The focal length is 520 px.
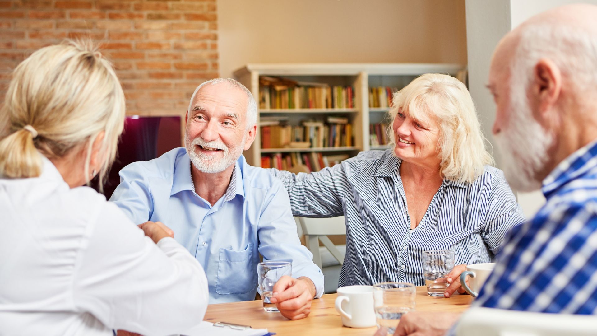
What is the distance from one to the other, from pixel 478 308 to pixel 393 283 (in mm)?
581

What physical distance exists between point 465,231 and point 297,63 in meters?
3.64

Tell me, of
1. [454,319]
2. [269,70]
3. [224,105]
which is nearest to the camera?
[454,319]

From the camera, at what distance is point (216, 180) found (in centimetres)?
175

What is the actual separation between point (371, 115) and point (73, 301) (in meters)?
4.77

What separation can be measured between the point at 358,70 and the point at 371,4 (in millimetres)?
951

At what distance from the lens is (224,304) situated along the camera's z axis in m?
1.40

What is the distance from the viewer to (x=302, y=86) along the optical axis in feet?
16.8

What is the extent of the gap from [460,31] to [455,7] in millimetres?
269

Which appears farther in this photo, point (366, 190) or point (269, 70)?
point (269, 70)

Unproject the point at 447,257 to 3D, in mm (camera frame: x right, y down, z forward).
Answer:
(411, 246, 1438)

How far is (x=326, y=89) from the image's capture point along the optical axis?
5.14m

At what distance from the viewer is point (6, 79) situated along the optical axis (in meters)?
4.71

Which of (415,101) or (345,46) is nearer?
(415,101)

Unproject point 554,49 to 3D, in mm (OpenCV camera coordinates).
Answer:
(364, -168, 739)

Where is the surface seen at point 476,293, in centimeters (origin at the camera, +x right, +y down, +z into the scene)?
(46, 33, 135)

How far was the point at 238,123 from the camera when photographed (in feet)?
5.86

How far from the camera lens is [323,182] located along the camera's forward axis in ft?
6.50

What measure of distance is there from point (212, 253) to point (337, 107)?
368 centimetres

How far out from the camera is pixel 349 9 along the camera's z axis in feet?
18.1

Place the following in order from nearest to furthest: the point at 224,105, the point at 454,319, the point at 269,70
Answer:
1. the point at 454,319
2. the point at 224,105
3. the point at 269,70

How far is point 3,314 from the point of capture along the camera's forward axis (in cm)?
81

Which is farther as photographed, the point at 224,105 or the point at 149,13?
the point at 149,13
